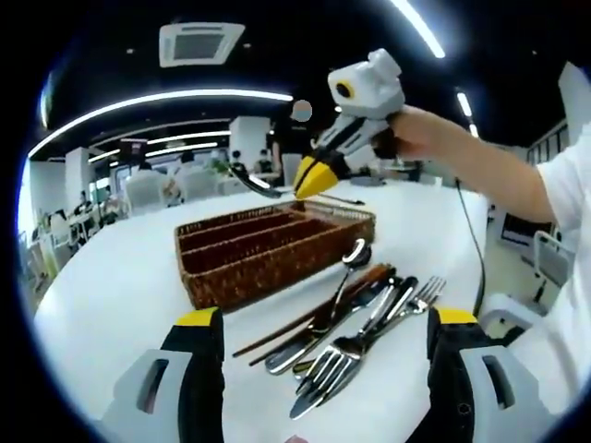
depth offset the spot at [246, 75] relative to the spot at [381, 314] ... 206 centimetres
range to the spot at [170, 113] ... 267 centimetres
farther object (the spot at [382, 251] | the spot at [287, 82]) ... The spot at [287, 82]
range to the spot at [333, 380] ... 11 centimetres
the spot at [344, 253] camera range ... 31 centimetres
